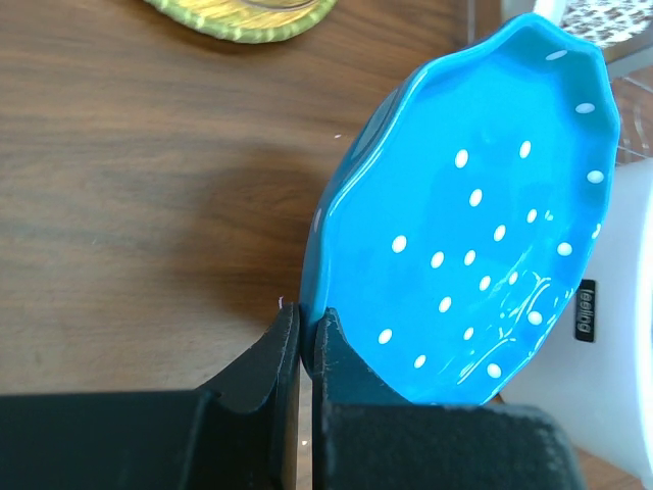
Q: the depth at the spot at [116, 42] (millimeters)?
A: ~234 millimeters
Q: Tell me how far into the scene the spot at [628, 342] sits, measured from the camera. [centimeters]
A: ~25.6 centimeters
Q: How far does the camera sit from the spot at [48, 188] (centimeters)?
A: ~21.7 centimeters
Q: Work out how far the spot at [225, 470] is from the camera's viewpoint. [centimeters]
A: ~4.3 centimeters
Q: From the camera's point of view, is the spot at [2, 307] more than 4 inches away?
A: yep
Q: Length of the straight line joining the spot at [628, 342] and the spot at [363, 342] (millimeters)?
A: ~200 millimeters
